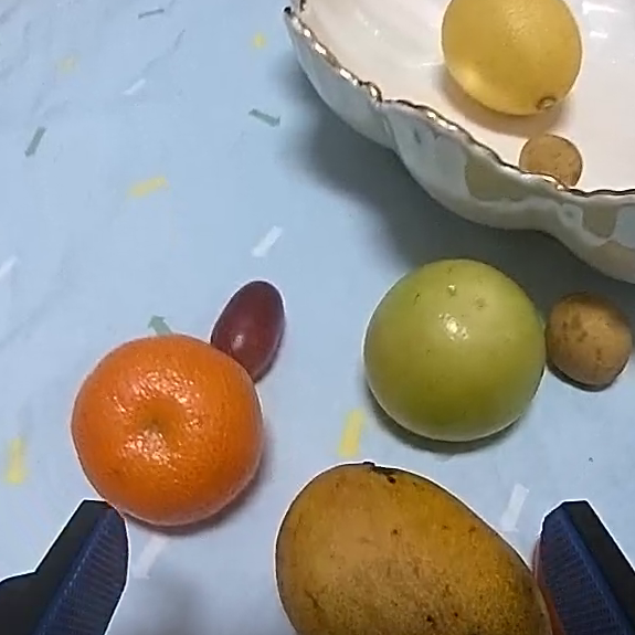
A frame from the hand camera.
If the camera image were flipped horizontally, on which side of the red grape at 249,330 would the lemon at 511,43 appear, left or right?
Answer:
left
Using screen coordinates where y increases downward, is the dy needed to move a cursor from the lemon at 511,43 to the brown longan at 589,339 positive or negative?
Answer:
positive
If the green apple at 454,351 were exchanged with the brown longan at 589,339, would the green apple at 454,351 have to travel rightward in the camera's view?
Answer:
yes
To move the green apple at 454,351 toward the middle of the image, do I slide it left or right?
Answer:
left
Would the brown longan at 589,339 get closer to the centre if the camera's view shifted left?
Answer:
no
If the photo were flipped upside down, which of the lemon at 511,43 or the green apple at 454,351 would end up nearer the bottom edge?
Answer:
the lemon
